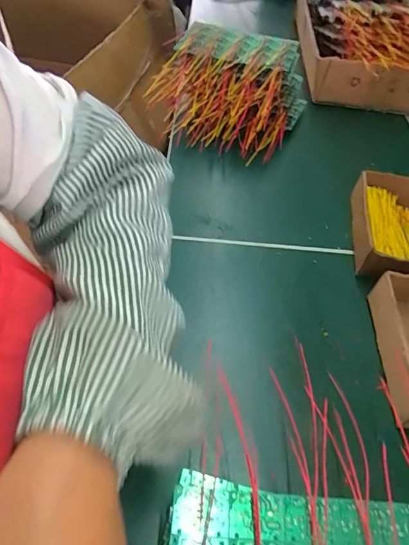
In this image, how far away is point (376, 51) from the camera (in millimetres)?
634

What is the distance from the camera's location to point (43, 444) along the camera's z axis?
0.170m

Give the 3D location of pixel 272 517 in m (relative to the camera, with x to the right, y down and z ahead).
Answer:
(0.042, 0.152, 0.246)

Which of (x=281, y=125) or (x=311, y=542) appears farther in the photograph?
(x=281, y=125)

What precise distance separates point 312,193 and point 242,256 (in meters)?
0.162

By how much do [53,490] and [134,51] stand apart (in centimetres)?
92.9

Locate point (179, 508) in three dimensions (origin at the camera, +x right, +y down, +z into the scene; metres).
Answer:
(-0.016, 0.145, 0.244)

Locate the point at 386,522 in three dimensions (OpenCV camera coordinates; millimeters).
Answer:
(114, 157, 250)

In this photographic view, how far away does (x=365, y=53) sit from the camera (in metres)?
0.639

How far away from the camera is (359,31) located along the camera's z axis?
640 mm

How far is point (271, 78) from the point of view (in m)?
0.557

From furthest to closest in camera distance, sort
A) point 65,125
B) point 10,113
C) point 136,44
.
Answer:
point 136,44, point 65,125, point 10,113

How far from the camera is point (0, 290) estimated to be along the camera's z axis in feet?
0.722

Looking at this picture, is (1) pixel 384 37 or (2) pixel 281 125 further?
(1) pixel 384 37

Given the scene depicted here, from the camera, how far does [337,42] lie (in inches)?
26.90

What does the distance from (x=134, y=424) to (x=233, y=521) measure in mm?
109

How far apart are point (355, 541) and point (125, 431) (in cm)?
16.7

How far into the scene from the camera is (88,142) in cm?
25.9

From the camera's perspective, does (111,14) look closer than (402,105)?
No

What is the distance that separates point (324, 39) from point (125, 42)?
44.0 centimetres

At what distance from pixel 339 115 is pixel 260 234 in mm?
350

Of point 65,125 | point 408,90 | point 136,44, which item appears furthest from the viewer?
point 136,44

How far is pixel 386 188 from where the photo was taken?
0.520m
